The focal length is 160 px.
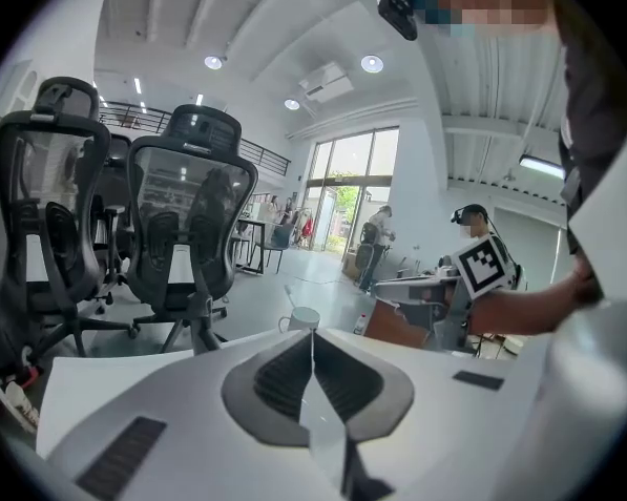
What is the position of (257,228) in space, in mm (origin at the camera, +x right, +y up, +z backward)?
(-882, 353, -2422)

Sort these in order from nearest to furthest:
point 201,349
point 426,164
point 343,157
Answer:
1. point 201,349
2. point 426,164
3. point 343,157

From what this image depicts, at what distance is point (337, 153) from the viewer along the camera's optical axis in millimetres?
5111

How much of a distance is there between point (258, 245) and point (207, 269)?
68.01 inches

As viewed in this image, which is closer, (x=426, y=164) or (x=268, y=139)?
(x=426, y=164)

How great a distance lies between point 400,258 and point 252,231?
3.050 metres

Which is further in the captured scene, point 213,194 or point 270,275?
point 270,275

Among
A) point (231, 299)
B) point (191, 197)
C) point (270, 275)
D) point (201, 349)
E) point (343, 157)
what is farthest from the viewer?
point (343, 157)

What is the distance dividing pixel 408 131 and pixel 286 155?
4.566 m

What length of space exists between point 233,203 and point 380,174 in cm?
460.6

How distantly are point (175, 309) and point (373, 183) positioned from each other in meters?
4.904

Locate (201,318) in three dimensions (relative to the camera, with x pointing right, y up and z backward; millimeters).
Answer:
(-182, -112, -213)

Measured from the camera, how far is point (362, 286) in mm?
2870

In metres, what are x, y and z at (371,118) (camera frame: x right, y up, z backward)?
(1.803, 4.063, -3.921)

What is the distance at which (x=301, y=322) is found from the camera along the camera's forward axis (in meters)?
0.393

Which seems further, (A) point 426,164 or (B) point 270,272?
(A) point 426,164

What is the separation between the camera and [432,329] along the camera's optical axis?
213 millimetres

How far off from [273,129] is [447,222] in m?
6.355

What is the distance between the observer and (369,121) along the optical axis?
13.109 ft

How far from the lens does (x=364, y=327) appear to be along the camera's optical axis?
1.192 metres

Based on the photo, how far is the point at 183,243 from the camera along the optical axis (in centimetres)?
49.1

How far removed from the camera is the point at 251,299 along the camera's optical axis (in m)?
1.462

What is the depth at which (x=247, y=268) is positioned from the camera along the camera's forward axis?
86.15 inches
